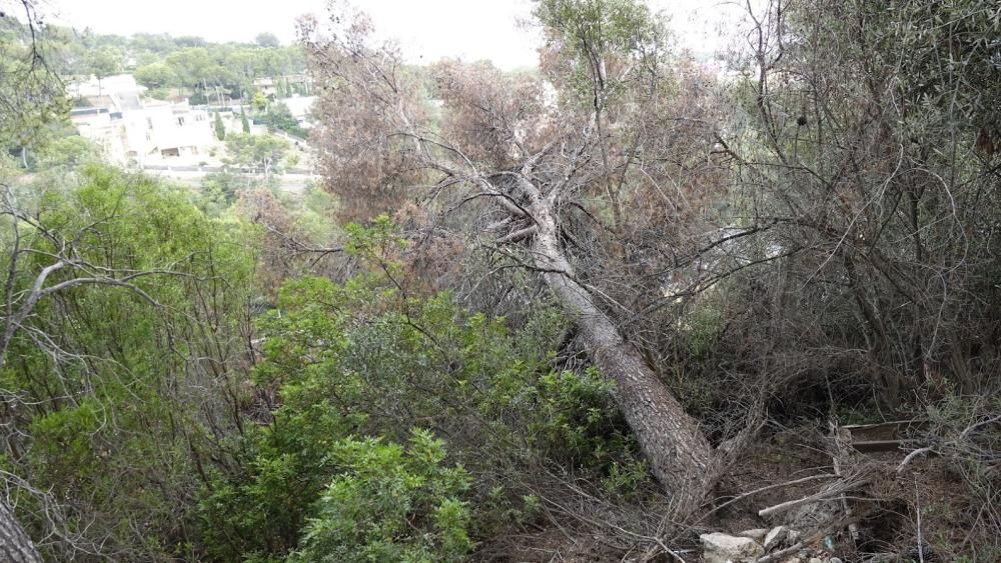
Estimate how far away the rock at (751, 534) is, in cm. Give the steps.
Edge pixels: (737, 533), (767, 533)
Actual span ≈ 17.5 cm
Span in the image = 767 - 737 = 30 px
Focal length ≈ 670 px
Distance = focal length · actual span / span in the image = 670 · 17.5 / 30 = 390.8 cm
